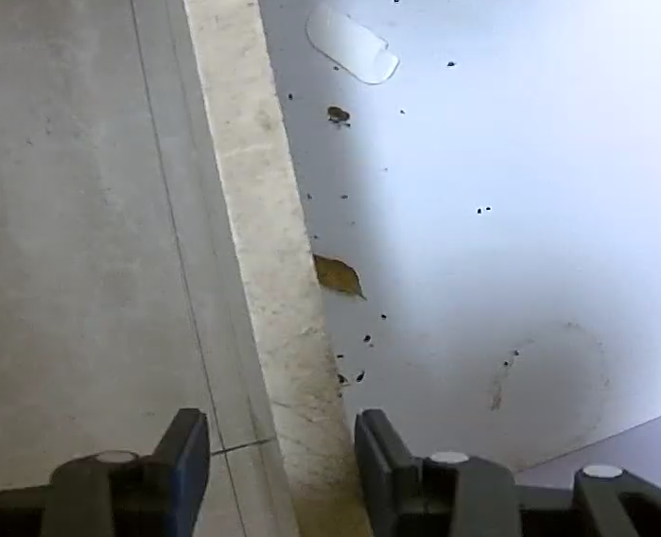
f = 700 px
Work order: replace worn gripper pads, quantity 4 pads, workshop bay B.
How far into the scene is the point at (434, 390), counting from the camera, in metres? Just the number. 0.33
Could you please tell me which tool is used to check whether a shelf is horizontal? A spirit level
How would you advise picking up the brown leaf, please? Gently, as it may crumble
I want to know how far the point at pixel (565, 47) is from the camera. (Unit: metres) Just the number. 0.33
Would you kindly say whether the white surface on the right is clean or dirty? Dirty, with scattered dark specks
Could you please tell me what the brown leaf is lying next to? The beige stone-like strip
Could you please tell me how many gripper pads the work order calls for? 4 pads
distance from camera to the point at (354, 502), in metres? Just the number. 0.13
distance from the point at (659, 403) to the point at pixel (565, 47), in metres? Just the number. 0.20
